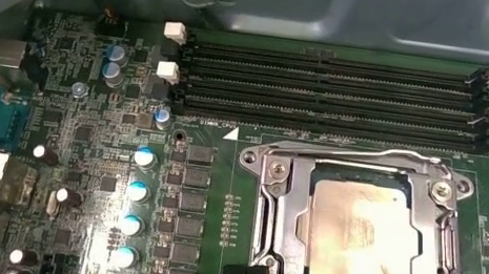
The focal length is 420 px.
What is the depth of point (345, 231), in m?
0.167
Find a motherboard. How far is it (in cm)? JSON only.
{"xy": [137, 213], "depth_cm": 17.5}
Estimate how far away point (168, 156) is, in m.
0.183
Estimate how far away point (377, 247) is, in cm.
16.5
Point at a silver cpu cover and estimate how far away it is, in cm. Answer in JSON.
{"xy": [354, 227], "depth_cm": 16.7}
